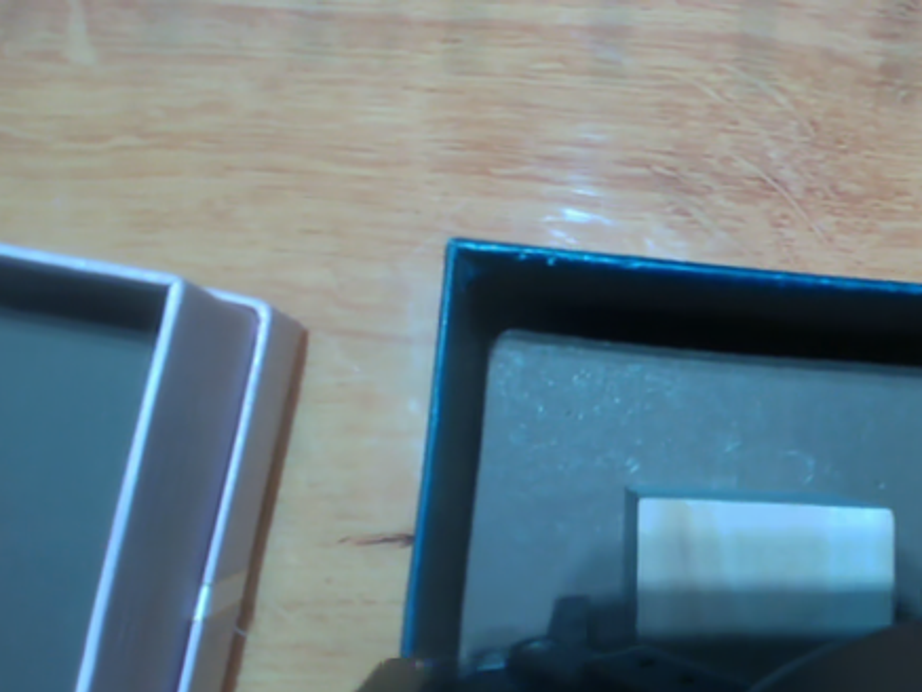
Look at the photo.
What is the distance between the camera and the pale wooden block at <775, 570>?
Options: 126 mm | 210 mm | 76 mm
210 mm

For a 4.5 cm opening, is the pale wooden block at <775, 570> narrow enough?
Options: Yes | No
Yes

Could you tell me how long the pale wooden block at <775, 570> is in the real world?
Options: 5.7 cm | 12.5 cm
5.7 cm

